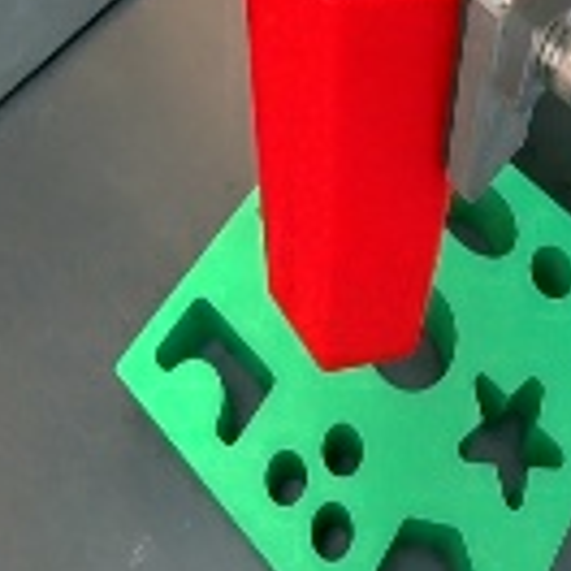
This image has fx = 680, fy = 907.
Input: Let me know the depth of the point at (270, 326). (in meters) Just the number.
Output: 0.394
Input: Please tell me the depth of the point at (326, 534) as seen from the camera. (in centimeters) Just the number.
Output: 39.5
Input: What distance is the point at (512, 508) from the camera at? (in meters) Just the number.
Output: 0.375
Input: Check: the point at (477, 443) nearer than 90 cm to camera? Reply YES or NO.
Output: YES
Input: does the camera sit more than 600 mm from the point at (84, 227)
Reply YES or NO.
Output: NO
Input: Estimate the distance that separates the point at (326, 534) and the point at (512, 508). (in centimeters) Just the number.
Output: 10.4
